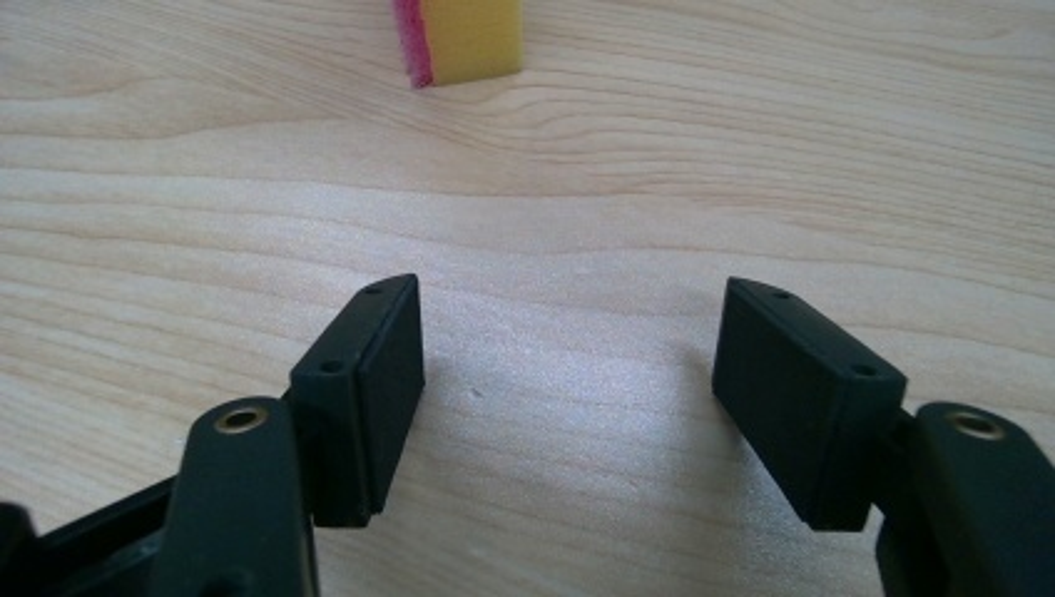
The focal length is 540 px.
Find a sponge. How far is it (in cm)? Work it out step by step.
Location: (459, 33)
Endpoints: (401, 43), (521, 43)
Span in pixels = 521 − 401 = 120 px
True span ≈ 3.1 cm
Depth = focal length × true span ÷ span in pixels = 540 × 3.1 ÷ 120 = 13.9 cm
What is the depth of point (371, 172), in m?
0.134
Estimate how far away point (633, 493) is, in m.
0.099
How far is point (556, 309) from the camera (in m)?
0.117
